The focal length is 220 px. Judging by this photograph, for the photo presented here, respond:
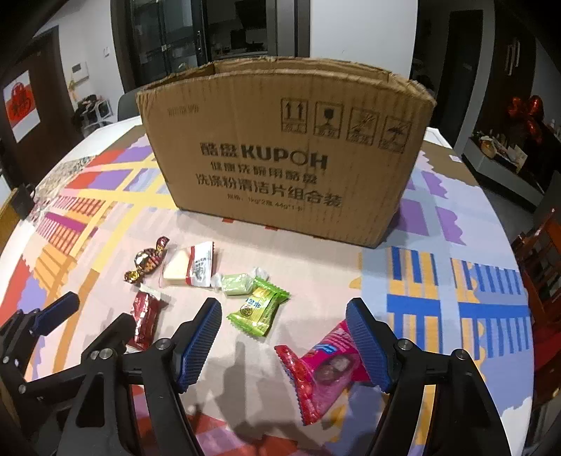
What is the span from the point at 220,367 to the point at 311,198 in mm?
152

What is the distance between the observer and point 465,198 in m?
0.26

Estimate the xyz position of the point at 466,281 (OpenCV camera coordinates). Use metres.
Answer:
(0.204, 0.044, 0.173)

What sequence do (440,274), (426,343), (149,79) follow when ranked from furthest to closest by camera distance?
(149,79)
(440,274)
(426,343)

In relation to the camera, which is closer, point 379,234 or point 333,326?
point 333,326

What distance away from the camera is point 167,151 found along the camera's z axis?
6.59 inches

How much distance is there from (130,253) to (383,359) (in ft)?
0.84

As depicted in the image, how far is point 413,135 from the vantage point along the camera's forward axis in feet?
0.34

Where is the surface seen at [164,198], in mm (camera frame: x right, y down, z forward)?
(-162, -60, 261)

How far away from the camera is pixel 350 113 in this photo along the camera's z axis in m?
0.11

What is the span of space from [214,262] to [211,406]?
0.13 meters

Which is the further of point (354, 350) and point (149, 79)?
point (149, 79)

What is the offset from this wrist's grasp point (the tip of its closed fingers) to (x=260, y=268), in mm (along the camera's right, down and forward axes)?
(-21, -13, 59)

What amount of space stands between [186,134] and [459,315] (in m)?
0.30

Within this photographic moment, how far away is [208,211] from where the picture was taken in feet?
0.74

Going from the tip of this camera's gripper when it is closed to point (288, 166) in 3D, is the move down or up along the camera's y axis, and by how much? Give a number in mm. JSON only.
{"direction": "up", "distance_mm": 91}

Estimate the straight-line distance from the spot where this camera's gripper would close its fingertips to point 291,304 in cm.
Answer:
4.6

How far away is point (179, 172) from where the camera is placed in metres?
0.19

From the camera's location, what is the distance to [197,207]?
0.743ft

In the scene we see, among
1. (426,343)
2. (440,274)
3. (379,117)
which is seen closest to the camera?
(379,117)

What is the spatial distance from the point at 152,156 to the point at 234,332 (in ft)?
1.23

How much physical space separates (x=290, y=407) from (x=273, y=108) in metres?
0.20

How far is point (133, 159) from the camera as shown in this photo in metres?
0.35

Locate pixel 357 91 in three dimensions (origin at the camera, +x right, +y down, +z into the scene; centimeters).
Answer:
(4.2, -8.4, 9.5)

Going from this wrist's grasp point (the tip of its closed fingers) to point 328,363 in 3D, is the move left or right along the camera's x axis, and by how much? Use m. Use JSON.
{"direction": "right", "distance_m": 0.027}

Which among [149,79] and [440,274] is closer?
[440,274]

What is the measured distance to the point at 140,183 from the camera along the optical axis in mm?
289
